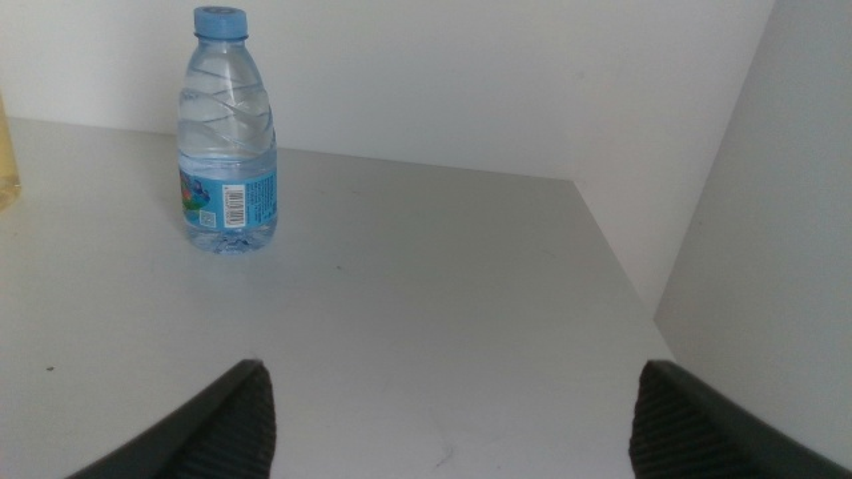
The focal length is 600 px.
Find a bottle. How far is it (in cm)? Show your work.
Pixel: (226, 131)
Endpoints: (179, 130), (273, 130)
Apparent span = 273 − 179 = 94 px
Actual span ≈ 6.2 cm
Depth = focal length × actual span ÷ apparent span = 600 × 6.2 ÷ 94 = 39.6 cm
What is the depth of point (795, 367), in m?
0.511
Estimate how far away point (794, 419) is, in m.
0.505
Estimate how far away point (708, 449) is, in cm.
9.0
